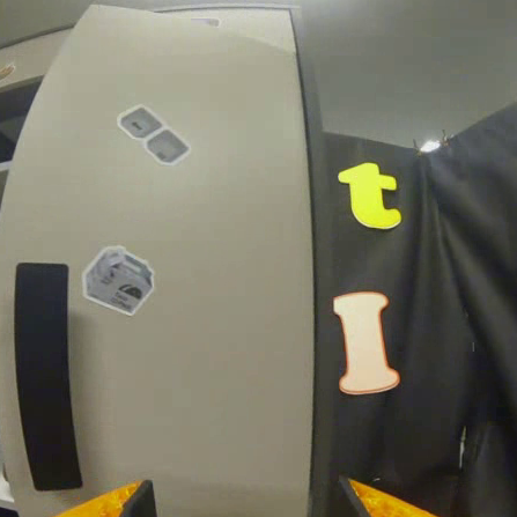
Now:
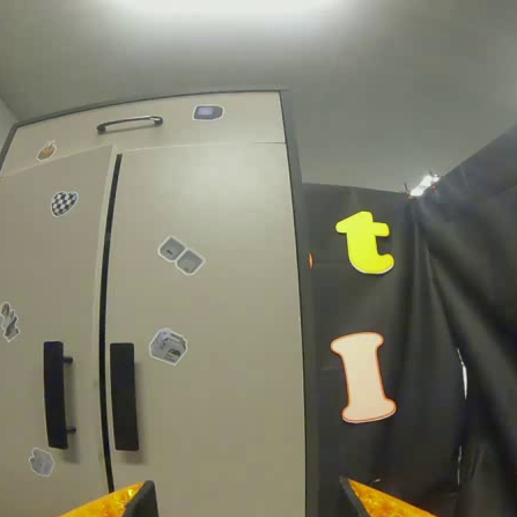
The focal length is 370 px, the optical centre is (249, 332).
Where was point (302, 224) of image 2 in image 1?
[317, 153]
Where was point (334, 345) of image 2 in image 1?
[336, 304]
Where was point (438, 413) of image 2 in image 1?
[444, 388]
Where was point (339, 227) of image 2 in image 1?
[342, 176]
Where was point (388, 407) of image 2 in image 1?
[390, 378]
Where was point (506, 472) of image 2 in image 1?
[515, 458]
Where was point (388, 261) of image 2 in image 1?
[394, 217]
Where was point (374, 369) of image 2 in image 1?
[376, 334]
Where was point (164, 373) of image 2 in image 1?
[121, 331]
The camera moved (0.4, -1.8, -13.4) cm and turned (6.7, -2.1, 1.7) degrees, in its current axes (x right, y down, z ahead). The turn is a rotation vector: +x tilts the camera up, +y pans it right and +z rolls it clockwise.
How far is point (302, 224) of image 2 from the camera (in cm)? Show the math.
Same point in image 1: (317, 153)
Lens distortion: too large to triangulate
Depth ≈ 50.5 cm
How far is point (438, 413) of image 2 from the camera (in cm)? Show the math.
Same point in image 1: (444, 388)
Lens distortion: too large to triangulate
Depth ≈ 108.6 cm
